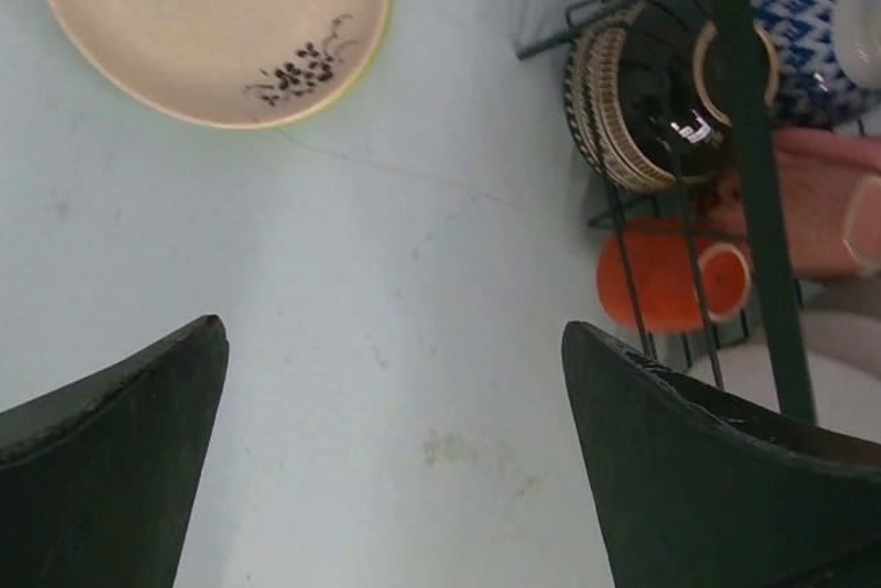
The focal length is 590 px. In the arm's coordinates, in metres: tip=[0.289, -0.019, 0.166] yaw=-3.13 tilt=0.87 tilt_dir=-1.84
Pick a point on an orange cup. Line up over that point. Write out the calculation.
Orange cup: pixel (656, 251)
Going straight down, the gripper lands at: (295, 282)
Error right in the image ≈ 0.176 m
Error up in the image ≈ 0.015 m
Image right, in the arm's axes = (cos(yaw), sin(yaw)) = (cos(-3.13), sin(-3.13)) = (-1.000, -0.012)
Image up, in the arm's axes = (-sin(yaw), cos(yaw)) = (0.012, -1.000)
Move = error right × image right + error up × image up = 0.176 × (-1.000, -0.012) + 0.015 × (0.012, -1.000) = (-0.176, -0.017) m
New position = tip + move = (0.289, -0.019) + (-0.176, -0.017) = (0.113, -0.036) m
Length of the move = √((-0.176)² + (-0.017)²) = 0.177 m
Lined up before moving (within 0.02 m)? 0.177 ≥ 0.02, so no
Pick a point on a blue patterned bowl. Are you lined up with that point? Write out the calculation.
Blue patterned bowl: pixel (845, 11)
Going straight down, the gripper lands at: (295, 282)
Error right in the image ≈ 0.290 m
Error up in the image ≈ 0.146 m
Image right, in the arm's axes = (cos(yaw), sin(yaw)) = (cos(-3.13), sin(-3.13)) = (-1.000, -0.012)
Image up, in the arm's axes = (-sin(yaw), cos(yaw)) = (0.012, -1.000)
Move = error right × image right + error up × image up = 0.290 × (-1.000, -0.012) + 0.146 × (0.012, -1.000) = (-0.288, -0.149) m
New position = tip + move = (0.289, -0.019) + (-0.288, -0.149) = (0.001, -0.168) m
Length of the move = √((-0.288)² + (-0.149)²) = 0.324 m
Lined up (within 0.02 m)? 0.324 ≥ 0.02, so no
